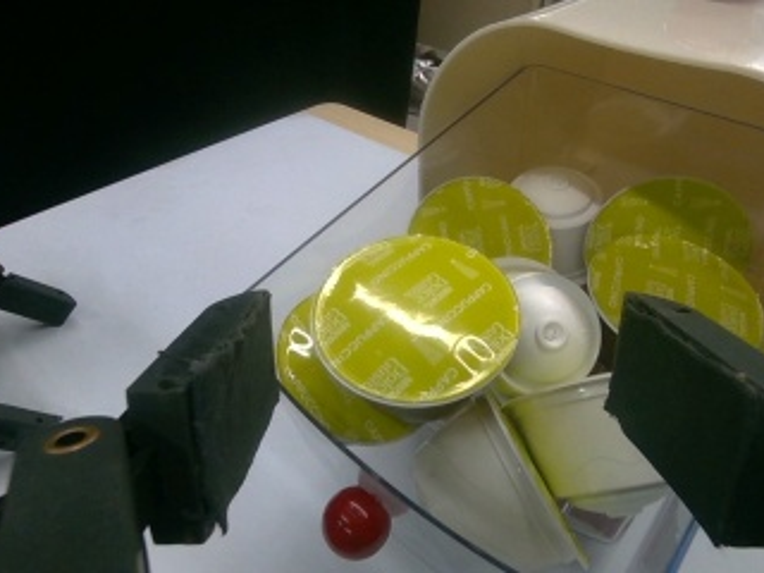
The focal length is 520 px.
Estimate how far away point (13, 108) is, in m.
0.80
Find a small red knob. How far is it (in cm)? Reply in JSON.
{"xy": [354, 524], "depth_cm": 12.4}
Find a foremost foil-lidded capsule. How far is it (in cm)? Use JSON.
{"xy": [416, 321], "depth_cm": 12.9}
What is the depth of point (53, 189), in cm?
89.8
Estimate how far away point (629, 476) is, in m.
0.13
